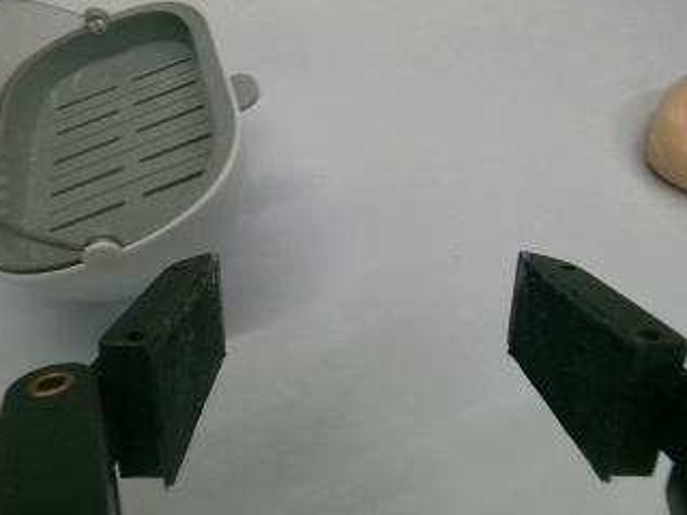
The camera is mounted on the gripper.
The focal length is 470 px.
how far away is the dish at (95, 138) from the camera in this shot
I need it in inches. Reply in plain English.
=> From the viewpoint of this photo, the dish at (95, 138) is 6 in away.
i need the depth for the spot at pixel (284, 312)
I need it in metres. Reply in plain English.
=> The range from the camera to the spot at pixel (284, 312) is 0.16 m.
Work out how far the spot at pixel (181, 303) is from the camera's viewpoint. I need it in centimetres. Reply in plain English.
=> Measured from the camera, the spot at pixel (181, 303) is 8 cm away.
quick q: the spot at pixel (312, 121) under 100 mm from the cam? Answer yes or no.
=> No.
